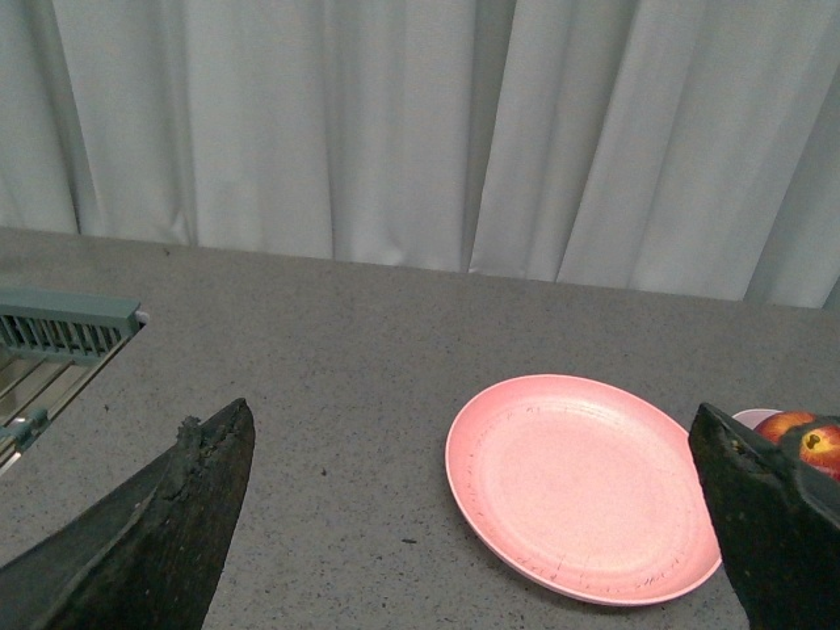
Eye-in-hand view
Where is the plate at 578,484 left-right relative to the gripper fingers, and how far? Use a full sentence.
Measured left/right from the fingertips, the plate at 578,484 sits 0.123 m right.
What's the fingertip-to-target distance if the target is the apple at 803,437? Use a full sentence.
The gap from the gripper tips to the apple at 803,437 is around 0.433 m.
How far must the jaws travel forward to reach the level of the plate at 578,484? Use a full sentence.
Only counting the approach direction, the plate at 578,484 is forward of the fingertip plane by 0.232 m.
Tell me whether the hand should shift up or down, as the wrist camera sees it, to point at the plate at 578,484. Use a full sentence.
Per the wrist feed, pointing the jaws at the plate at 578,484 needs a move down.
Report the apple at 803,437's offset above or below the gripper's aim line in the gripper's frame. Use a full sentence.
The up/down offset of the apple at 803,437 from the tool axis, in the tool frame, is 0.217 m down.
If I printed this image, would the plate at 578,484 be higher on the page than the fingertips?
No.
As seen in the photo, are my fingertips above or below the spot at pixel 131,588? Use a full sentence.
The fingertips appear above the spot at pixel 131,588 in the photo.
